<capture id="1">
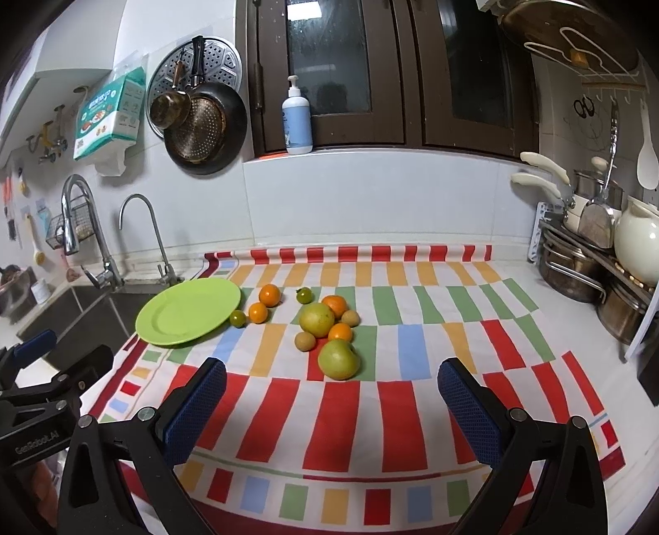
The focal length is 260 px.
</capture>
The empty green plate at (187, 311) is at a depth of 43.3 centimetres.
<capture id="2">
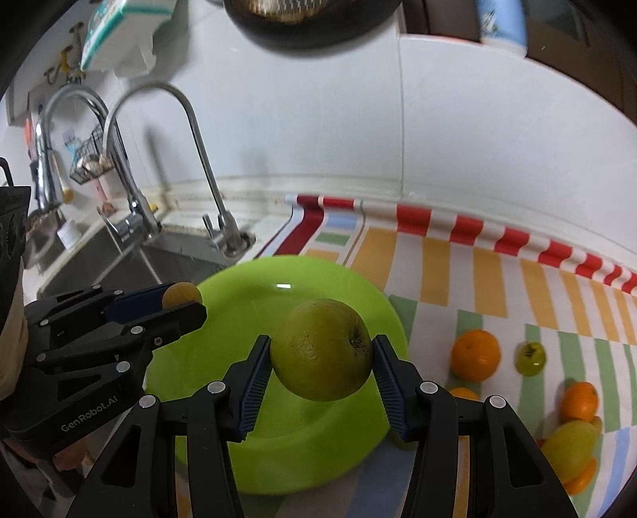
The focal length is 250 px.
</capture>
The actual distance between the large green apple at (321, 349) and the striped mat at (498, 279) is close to 23.7 centimetres.
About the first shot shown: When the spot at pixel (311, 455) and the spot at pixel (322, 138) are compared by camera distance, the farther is the spot at pixel (322, 138).
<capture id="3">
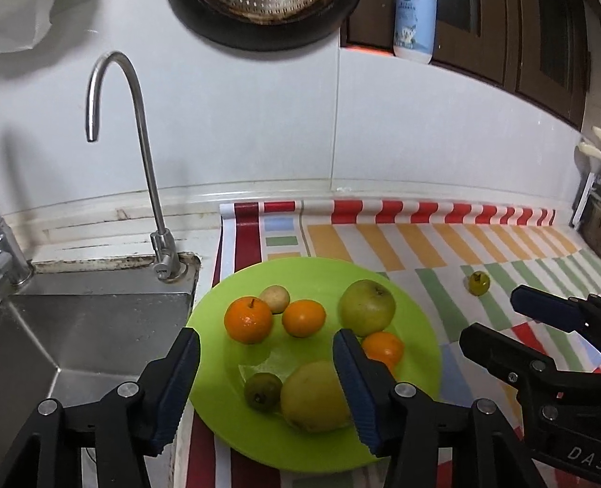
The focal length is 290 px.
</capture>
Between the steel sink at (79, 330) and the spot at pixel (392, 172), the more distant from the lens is the spot at pixel (392, 172).
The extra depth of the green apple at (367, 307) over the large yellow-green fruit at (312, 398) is 7.0 centimetres.
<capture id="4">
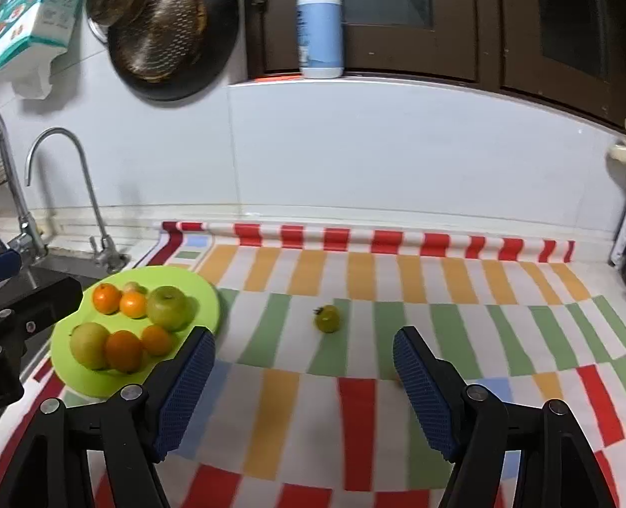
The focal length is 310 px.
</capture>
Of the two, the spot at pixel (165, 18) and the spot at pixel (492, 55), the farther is the spot at pixel (492, 55).
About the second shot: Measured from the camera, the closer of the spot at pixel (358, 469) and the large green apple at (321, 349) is the large green apple at (321, 349).
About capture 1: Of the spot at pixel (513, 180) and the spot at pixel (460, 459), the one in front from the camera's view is the spot at pixel (460, 459).
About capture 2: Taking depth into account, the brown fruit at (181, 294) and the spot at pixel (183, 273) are 22.5 centimetres apart.
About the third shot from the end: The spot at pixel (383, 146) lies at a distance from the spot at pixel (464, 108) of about 11.0 centimetres.
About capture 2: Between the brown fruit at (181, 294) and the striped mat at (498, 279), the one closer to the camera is the brown fruit.
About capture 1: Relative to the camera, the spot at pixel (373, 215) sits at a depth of 55.8 centimetres.
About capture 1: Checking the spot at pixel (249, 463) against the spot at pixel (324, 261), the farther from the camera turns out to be the spot at pixel (324, 261).
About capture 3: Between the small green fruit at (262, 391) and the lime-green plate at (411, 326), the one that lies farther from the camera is the lime-green plate.
